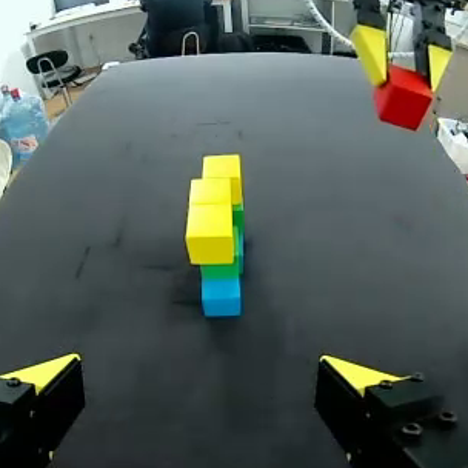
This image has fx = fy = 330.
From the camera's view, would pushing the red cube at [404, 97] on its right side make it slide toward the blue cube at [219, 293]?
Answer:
yes
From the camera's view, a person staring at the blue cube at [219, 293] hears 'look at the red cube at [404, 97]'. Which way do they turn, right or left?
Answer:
right
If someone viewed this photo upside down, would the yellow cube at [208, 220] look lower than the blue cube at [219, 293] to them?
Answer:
yes
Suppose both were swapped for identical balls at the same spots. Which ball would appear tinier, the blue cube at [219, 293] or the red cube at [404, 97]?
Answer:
the blue cube
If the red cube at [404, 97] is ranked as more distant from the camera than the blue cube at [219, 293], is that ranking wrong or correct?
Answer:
wrong
